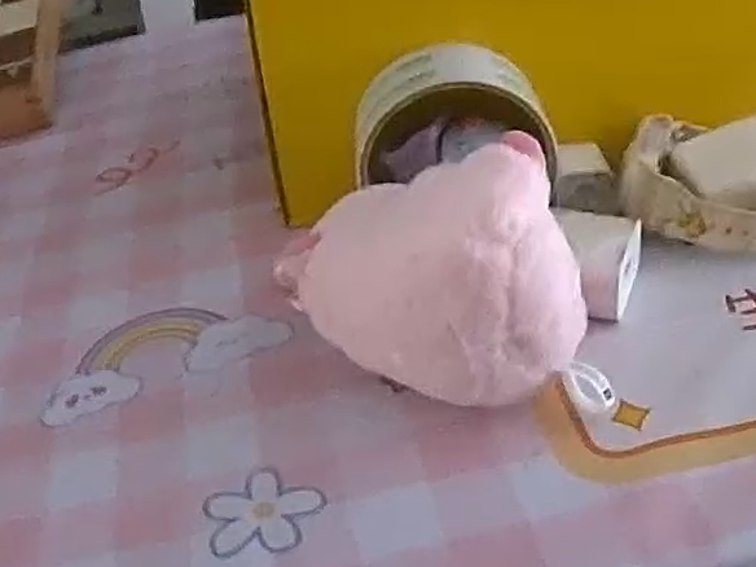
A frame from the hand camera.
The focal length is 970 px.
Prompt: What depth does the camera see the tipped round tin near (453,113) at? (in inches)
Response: 14.8 in

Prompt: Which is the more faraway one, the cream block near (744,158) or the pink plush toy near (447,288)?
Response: the cream block

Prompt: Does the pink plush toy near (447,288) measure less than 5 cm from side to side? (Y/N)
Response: N

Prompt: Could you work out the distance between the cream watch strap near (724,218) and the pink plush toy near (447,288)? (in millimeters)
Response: 145 mm

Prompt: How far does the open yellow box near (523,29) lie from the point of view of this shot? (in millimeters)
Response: 384 mm

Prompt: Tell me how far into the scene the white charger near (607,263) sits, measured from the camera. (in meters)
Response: 0.356 m

